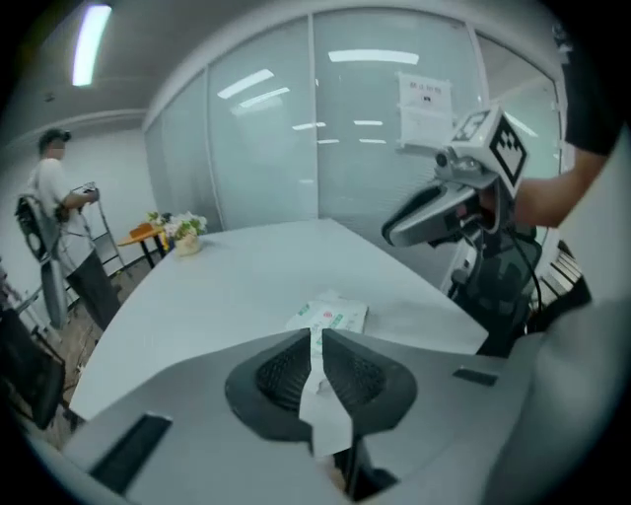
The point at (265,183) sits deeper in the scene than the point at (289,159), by 6.4 in.
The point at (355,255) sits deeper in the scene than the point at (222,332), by 11.7 in.
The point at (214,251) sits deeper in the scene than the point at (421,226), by 19.9 in.
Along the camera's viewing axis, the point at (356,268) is 19.4 in out.
